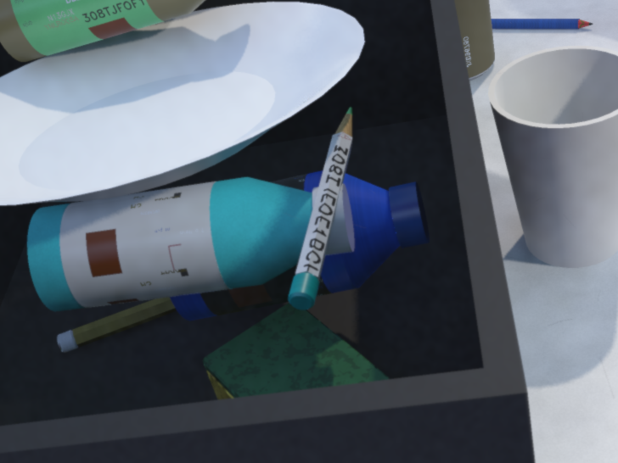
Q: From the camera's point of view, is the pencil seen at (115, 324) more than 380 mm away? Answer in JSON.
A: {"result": true}
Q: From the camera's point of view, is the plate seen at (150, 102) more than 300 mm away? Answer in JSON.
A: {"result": true}
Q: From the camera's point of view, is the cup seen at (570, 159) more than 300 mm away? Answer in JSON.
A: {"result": true}
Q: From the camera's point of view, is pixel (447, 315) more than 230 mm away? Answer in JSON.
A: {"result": true}
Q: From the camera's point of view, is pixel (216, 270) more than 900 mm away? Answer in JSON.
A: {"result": false}
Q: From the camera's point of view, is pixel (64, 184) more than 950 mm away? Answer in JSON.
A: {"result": false}
